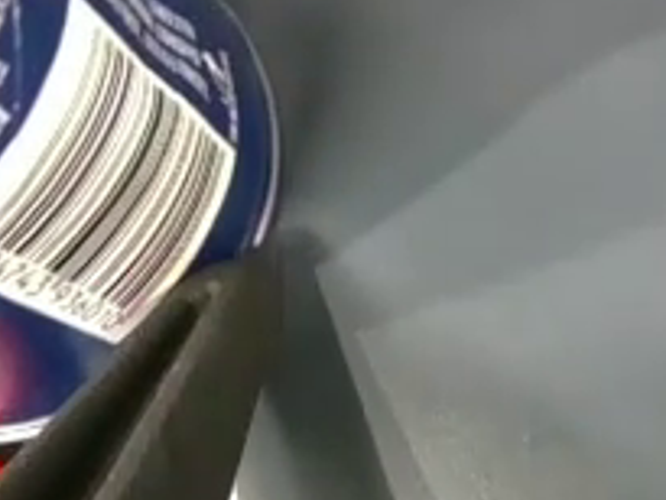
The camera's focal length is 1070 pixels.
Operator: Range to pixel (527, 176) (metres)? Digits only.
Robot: 0.128
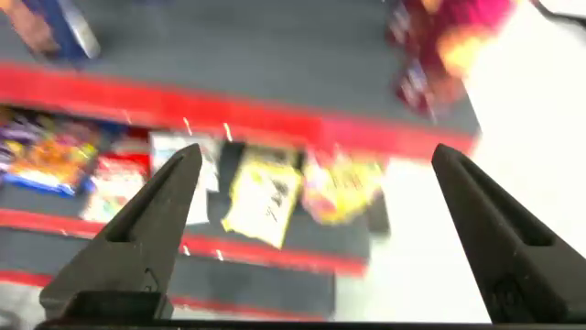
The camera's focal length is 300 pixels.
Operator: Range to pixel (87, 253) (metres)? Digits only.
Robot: 0.074
